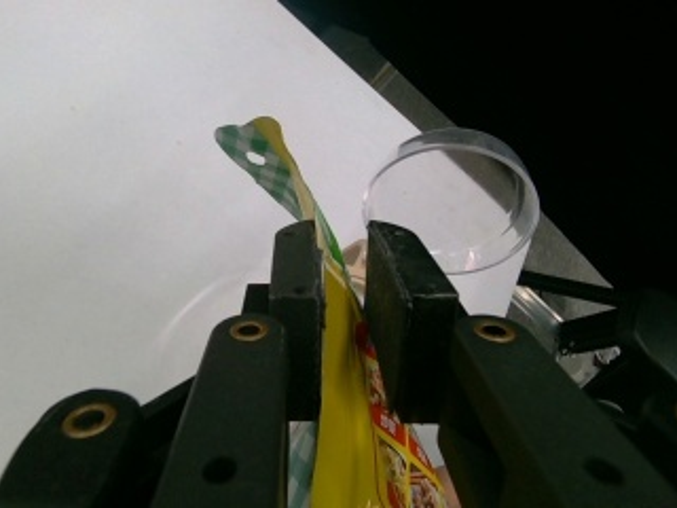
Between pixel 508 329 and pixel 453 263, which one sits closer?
pixel 508 329

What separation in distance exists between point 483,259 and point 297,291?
0.562ft

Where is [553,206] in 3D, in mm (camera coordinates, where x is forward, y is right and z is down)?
(1366, 608, -136)

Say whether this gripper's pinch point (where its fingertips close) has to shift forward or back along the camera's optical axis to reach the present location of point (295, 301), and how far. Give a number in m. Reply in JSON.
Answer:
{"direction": "back", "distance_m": 0.032}

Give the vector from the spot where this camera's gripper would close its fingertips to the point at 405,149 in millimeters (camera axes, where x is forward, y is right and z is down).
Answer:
(92, 29, -53)

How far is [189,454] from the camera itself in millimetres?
51

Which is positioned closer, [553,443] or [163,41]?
[553,443]

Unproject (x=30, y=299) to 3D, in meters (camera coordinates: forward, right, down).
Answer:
(0.243, -0.174, 0.026)

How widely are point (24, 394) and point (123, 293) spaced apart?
7.5 centimetres

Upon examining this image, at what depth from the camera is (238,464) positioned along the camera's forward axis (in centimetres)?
5.0

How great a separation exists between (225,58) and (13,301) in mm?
251

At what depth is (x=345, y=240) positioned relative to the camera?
375 millimetres

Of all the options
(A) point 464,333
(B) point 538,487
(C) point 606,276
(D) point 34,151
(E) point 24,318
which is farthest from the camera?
(C) point 606,276

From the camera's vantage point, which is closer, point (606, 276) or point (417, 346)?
point (417, 346)

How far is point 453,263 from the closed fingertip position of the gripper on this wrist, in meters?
0.143

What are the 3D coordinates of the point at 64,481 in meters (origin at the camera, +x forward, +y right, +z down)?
(0.048, -0.030, 0.025)

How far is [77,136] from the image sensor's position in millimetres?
289

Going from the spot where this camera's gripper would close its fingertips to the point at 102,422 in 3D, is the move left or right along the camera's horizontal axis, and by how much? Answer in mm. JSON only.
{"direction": "left", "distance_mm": 31}

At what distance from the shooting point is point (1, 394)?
0.724 feet

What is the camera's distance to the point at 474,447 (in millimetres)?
75

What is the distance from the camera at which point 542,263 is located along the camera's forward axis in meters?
1.573

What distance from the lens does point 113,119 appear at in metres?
0.306

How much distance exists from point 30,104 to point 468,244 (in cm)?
28.5

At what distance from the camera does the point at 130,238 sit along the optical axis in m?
0.284

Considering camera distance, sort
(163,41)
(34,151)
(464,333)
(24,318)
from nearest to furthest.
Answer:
1. (464,333)
2. (24,318)
3. (34,151)
4. (163,41)

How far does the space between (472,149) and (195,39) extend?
0.912ft

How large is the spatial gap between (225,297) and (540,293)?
1.420 metres
